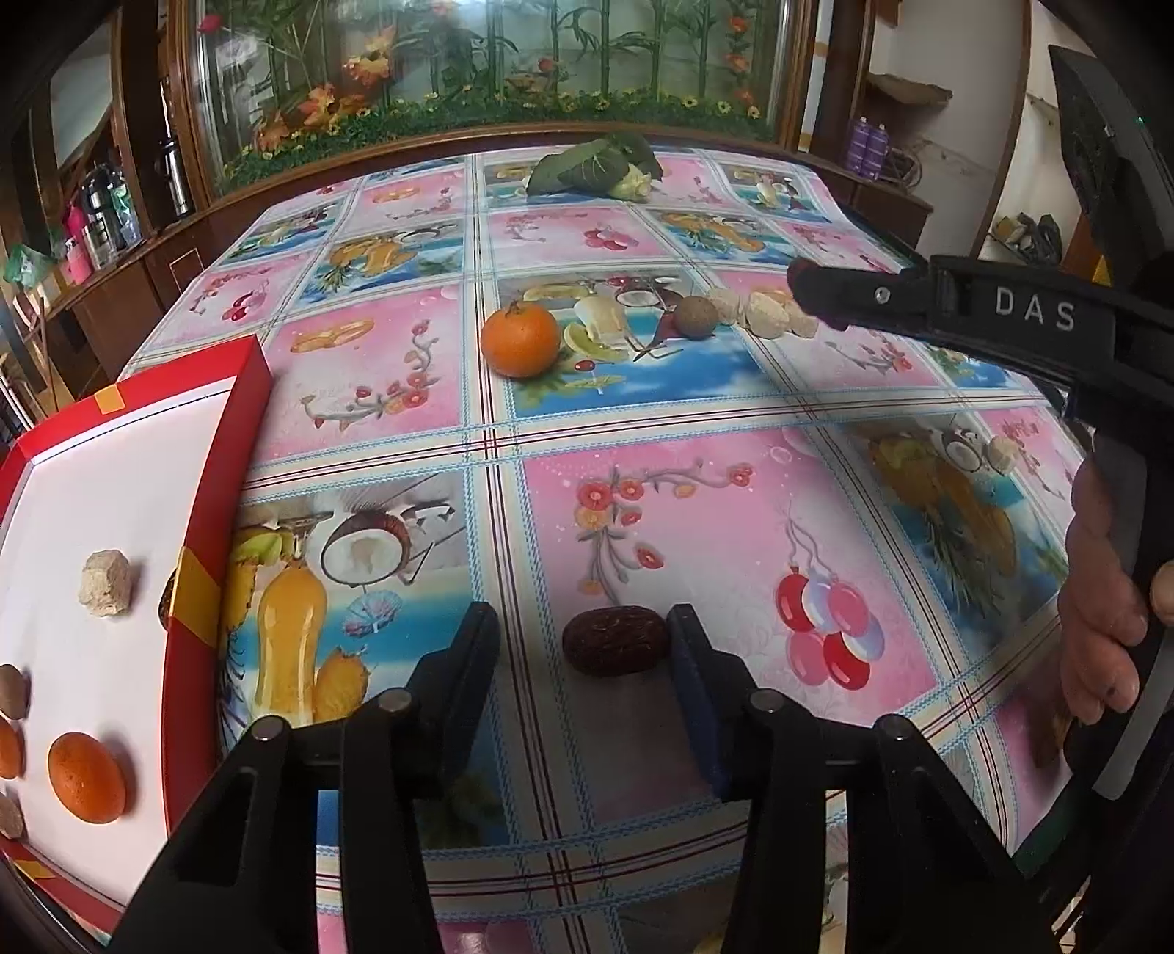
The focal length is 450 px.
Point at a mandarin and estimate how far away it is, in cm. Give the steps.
Pixel: (519, 340)
Edges: (480, 341), (560, 341)
Size in the image = 560 - 480 = 80 px
Actual size ≈ 3.4 cm
Depth = focal length * actual size / size in the image = 450 * 3.4 / 80 = 19.1 cm
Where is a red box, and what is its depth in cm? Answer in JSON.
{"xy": [221, 470], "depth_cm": 13.5}
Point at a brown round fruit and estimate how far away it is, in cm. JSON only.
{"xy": [694, 318], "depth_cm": 21.1}
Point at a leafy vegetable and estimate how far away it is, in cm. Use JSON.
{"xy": [588, 173], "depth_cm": 36.5}
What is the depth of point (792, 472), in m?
0.170
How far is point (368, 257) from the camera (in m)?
0.293
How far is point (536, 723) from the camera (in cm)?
11.2
